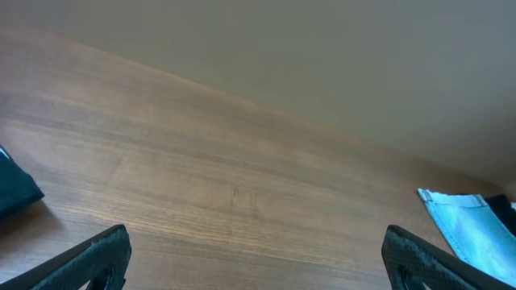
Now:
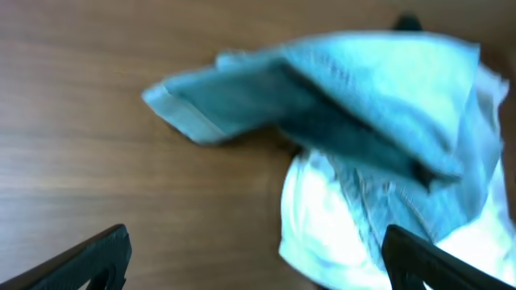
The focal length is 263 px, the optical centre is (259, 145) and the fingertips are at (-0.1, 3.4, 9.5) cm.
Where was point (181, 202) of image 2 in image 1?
[251, 259]
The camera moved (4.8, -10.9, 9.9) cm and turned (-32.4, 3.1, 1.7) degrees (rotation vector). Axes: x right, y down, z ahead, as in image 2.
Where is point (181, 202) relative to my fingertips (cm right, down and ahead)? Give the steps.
Match in image 1: (251, 259)
Lens distortion: small
With the camera's turn undone = (251, 259) rotated by (32.4, -3.1, -1.7) degrees = (238, 104)
Parallax in y = 104 − 202 = -98 px
Pixels from centre = 104 − 145 = -41 px
Depth = (focal length × move down − pixels from centre × move ahead) / parallax = (263 × (-10.9) − (-41) × 9.9) / (-98) = (-2866.7 − (-405.9)) / (-98) = -2460.8 / (-98) = 25.1 cm
Right of the camera = (x − centre x) × depth / focal length = (181 − 259) × 25.1 / 263 = -7.4 cm
Down from the camera = (y − centre y) × depth / focal length = (202 − 145) × 25.1 / 263 = 5.4 cm
Offset = (right, down, depth) − fingertips = (-7.4, 5.4, 25.1) − (-0.1, 3.4, 9.5) = (-7.3, 2.0, 15.6) cm
Would the fingertips close on that exact spot? no
